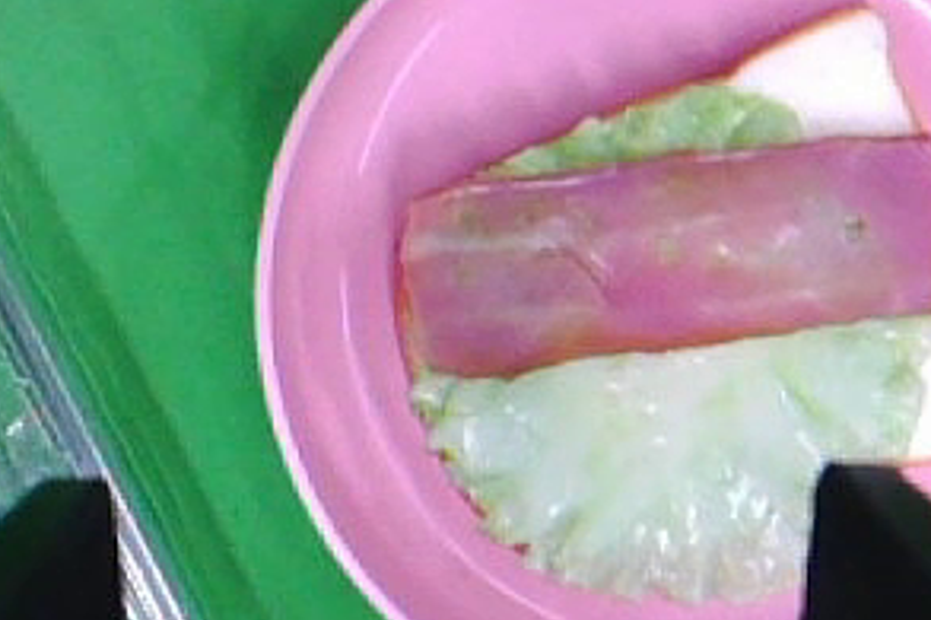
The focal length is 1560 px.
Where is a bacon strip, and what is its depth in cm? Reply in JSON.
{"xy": [665, 252], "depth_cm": 34.9}
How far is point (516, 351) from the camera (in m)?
0.35
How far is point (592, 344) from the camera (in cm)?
34.9
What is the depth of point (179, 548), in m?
0.38
